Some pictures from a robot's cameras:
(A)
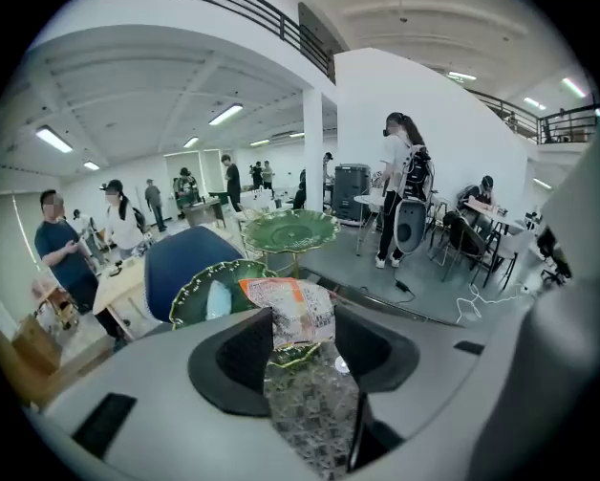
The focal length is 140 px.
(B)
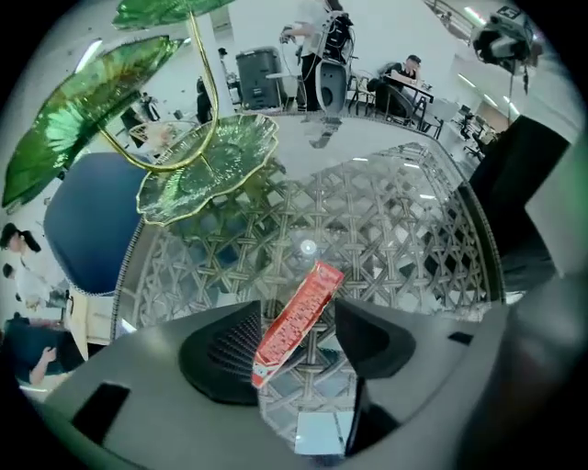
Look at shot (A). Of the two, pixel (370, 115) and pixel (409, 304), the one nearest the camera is pixel (409, 304).
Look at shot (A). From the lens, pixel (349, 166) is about 2.13 meters away.
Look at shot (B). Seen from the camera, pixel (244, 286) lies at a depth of 0.13 meters.
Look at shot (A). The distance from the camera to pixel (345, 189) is 2.32 meters.
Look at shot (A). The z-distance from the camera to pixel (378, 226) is 2.26 meters.
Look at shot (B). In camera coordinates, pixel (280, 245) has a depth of 0.15 meters.
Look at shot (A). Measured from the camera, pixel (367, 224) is 2.49 meters away.
